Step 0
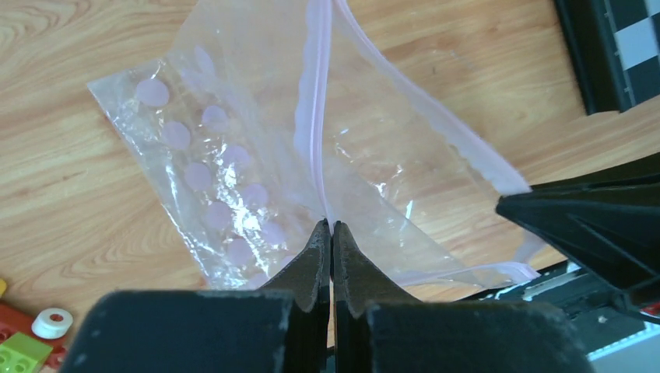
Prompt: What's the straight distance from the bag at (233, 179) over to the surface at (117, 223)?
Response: 11.7cm

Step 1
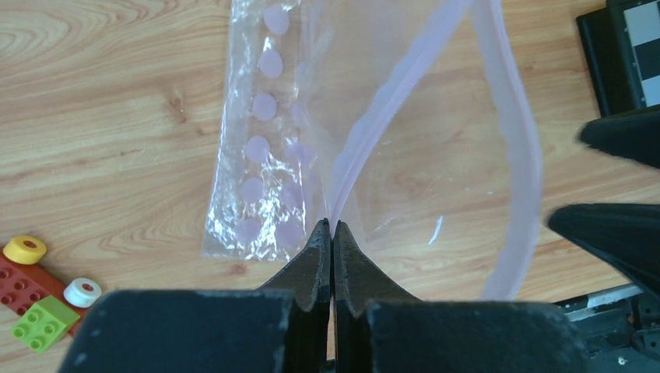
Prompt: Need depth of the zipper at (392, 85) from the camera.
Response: 34.3cm

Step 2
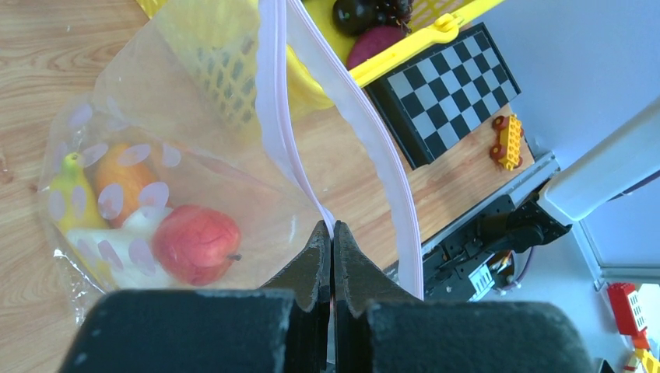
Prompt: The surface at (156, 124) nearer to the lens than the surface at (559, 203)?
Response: yes

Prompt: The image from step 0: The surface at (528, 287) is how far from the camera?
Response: 37.3cm

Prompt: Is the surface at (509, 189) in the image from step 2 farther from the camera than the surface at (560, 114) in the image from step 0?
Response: yes

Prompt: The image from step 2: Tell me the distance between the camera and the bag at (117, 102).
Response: 34.4cm

